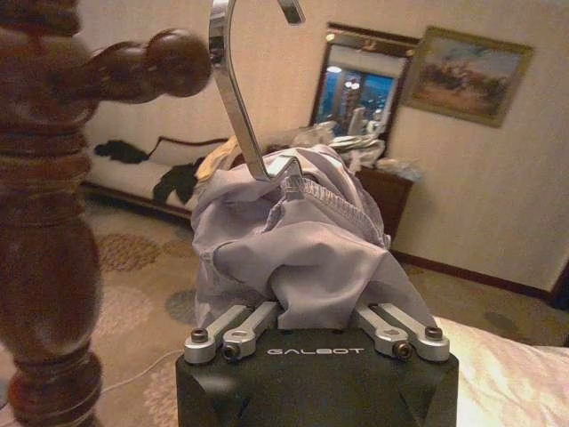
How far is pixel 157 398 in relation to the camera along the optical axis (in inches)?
60.81

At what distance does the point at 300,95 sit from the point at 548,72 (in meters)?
1.977

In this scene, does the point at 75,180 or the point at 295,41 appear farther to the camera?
the point at 295,41

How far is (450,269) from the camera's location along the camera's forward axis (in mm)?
3396

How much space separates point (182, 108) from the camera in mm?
3411

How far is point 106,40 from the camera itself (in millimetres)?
3325

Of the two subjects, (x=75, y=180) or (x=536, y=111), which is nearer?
(x=75, y=180)

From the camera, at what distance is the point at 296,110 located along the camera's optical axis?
3.202 meters

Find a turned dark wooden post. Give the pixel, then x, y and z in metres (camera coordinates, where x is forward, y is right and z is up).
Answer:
[49,223], at (0.257, -0.176, -0.004)

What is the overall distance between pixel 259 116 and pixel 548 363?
2774 mm

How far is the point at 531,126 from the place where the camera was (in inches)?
113.47

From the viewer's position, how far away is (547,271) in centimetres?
323.4

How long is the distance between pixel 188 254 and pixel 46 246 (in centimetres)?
255.6

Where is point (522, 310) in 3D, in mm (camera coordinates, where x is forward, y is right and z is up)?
(3036, 2066, -811)

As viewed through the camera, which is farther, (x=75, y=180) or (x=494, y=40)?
(x=494, y=40)

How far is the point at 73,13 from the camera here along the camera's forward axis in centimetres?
22.4

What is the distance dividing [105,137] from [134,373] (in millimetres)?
2851

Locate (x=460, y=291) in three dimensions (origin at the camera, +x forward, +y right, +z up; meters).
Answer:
(3.144, 1.569, -0.660)
